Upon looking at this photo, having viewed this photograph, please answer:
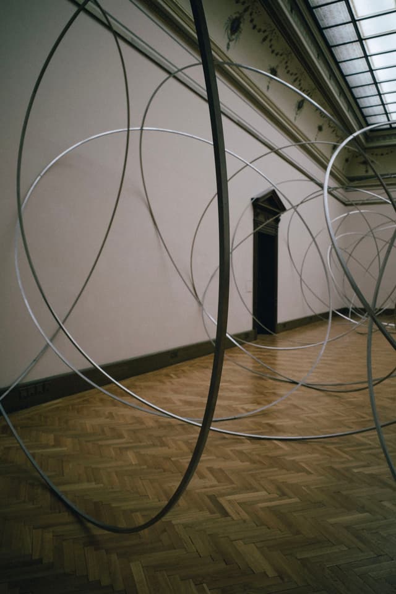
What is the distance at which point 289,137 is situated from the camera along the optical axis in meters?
10.2

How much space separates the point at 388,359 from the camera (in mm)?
6941

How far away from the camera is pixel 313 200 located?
12.3 meters

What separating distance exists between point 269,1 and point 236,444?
693cm

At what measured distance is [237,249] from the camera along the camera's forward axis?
803cm

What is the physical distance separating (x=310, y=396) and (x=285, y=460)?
1.78 m

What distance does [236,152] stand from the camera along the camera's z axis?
779cm

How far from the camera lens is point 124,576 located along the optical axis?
1.67 m

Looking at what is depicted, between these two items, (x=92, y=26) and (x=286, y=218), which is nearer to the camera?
(x=92, y=26)

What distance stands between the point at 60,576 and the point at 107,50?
4.89m

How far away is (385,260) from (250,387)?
2588 mm

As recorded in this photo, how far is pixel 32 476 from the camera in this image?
2.54m

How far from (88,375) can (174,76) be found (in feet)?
13.8

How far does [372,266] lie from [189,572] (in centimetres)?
1558

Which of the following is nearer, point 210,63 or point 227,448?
point 210,63

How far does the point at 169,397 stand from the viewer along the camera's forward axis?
4.36 metres

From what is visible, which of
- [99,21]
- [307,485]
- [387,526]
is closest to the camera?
[387,526]

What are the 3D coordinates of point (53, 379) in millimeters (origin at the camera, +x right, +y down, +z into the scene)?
(-1382, 790, 4137)

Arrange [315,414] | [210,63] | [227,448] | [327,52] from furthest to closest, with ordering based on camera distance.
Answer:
[327,52] → [315,414] → [227,448] → [210,63]

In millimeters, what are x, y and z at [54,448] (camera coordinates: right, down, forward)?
(-986, 1041, 2963)

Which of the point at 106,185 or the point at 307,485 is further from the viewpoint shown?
the point at 106,185

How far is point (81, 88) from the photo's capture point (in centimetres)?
445

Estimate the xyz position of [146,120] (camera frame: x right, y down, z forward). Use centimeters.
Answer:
(-66, -225, 550)
